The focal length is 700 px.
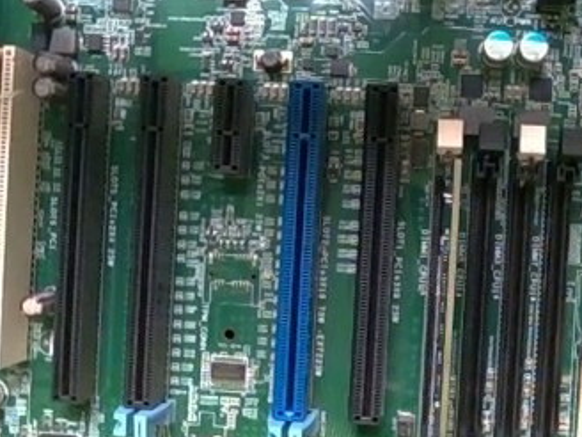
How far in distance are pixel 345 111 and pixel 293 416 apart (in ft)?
0.276

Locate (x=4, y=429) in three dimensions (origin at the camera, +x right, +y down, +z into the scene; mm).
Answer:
(-81, 60, 209)

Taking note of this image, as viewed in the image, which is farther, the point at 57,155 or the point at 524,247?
the point at 57,155

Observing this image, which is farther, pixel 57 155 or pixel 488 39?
pixel 57 155

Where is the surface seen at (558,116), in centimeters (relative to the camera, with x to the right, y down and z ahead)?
(7.3, -2.8, 18.5)

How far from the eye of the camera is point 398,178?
19.0 cm

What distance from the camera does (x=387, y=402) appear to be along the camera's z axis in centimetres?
19.1

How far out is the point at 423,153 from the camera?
19.0cm

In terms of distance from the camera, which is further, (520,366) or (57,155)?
(57,155)

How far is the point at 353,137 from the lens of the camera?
7.64 inches

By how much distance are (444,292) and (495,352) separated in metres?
0.022

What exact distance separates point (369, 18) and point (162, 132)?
6.5 centimetres

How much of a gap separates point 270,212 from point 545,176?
7.6 centimetres

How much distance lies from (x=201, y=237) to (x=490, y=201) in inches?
3.19

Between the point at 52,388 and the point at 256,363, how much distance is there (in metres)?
0.055

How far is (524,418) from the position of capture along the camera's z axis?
0.183m

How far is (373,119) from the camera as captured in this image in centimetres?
18.6

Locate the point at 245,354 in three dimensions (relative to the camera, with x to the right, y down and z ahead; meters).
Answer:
(-0.012, 0.038, 0.198)

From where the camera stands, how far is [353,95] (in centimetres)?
19.4

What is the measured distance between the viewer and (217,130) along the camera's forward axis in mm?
192

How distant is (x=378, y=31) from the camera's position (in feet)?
0.635
